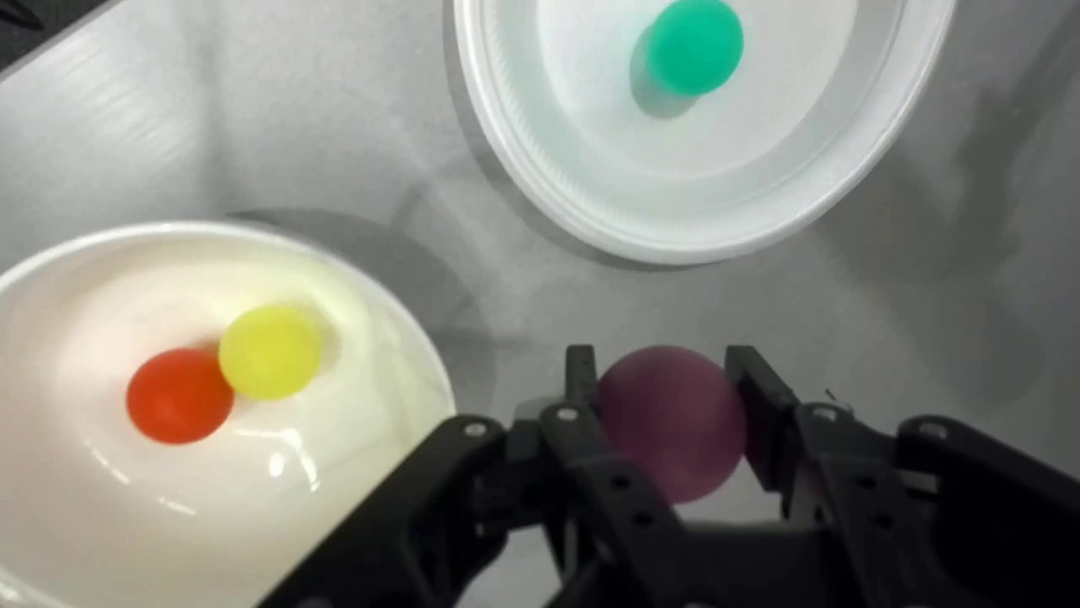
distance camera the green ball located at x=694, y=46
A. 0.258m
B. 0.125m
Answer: A
